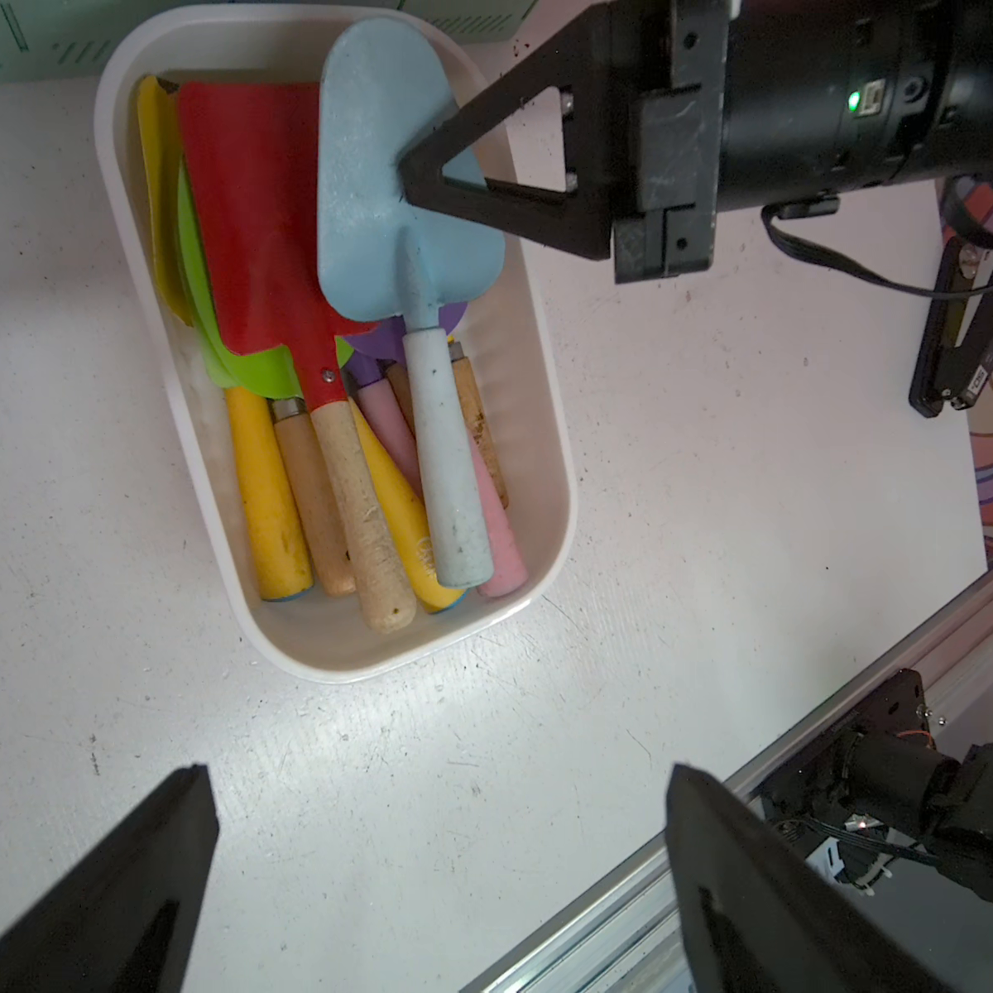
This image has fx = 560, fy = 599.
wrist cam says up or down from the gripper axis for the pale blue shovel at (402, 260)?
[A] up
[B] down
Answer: A
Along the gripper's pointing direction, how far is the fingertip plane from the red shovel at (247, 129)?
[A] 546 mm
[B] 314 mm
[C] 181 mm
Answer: C
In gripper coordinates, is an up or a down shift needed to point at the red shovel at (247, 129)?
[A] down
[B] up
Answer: B
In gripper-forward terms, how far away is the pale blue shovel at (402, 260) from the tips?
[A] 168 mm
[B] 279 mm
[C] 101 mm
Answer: A
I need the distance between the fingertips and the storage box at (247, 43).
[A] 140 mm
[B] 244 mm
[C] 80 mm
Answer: B
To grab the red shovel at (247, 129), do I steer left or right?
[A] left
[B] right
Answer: A
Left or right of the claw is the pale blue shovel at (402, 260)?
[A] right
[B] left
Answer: B
